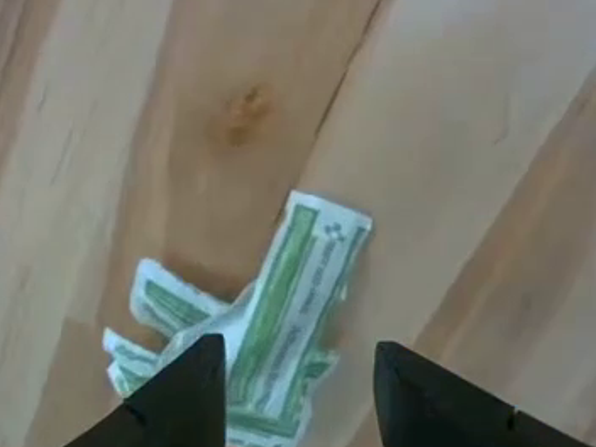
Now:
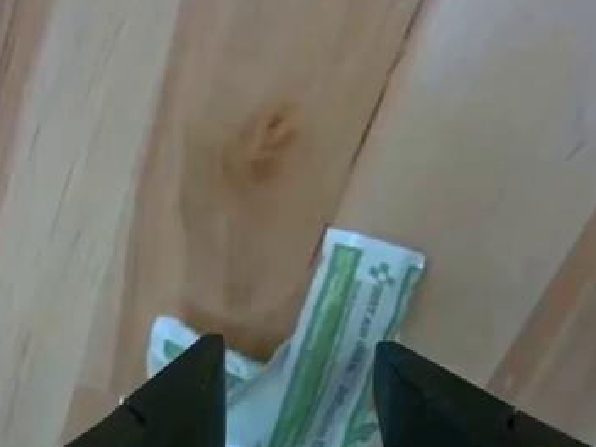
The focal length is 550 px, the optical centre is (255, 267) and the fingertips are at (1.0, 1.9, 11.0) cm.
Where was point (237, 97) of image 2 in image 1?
[221, 74]
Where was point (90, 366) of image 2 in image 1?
[79, 301]
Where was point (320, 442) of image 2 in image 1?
[274, 374]
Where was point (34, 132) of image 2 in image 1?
[44, 90]
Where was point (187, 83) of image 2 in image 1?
[179, 57]
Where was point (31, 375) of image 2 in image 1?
[27, 307]
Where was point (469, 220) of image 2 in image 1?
[410, 191]
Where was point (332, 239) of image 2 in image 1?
[294, 200]
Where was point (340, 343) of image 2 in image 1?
[295, 288]
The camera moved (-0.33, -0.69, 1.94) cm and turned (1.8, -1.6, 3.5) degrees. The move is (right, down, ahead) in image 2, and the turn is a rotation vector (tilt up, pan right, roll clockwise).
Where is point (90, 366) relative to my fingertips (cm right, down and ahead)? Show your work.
Same point in image 1: (79, 301)
Lens distortion: small
Corrected for the turn = (79, 301) rotated by (-1.8, 1.6, -3.5) degrees = (98, 328)
Parallax in y = 328 - 366 = -38 px
Pixels from centre = 328 - 267 = 61 px
Depth = (focal length · move down - pixels from centre · move ahead) / parallax = (550 · (-0.69) - 61 · 1.94) / (-38) = (-379.5 - 118.34) / (-38) = -497.84 / (-38) = 13.1 cm
Right of the camera = (x - centre x) · depth / focal length = (90 - 255) · 13.1 / 550 = -3.9 cm
Down from the camera = (y - centre y) · depth / focal length = (366 - 267) · 13.1 / 550 = 2.4 cm
From the fingertips = (right, down, depth) - fingertips = (-3.9, 2.4, 13.1) - (1.0, 1.9, 11.0) = (-4.9, 0.5, 2.1) cm
Between the fingers? no
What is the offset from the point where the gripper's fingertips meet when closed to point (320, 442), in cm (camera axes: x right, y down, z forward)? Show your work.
Same point in image 1: (274, 374)
Lens distortion: small
Corrected for the turn = (274, 374) rotated by (-1.8, 1.6, -3.5) degrees = (297, 390)
Parallax in y = 390 - 442 = -52 px
Pixels from centre = 390 - 267 = 123 px
Depth = (focal length · move down - pixels from centre · move ahead) / parallax = (550 · (-0.69) - 123 · 1.94) / (-52) = (-379.5 - 238.62) / (-52) = -618.12 / (-52) = 11.9 cm
Right of the camera = (x - centre x) · depth / focal length = (320 - 255) · 11.9 / 550 = 1.4 cm
Down from the camera = (y - centre y) · depth / focal length = (442 - 267) · 11.9 / 550 = 3.8 cm
From the fingertips = (right, down, depth) - fingertips = (1.4, 3.8, 11.9) - (1.0, 1.9, 11.0) = (0.4, 1.9, 0.9) cm
Between the fingers? no
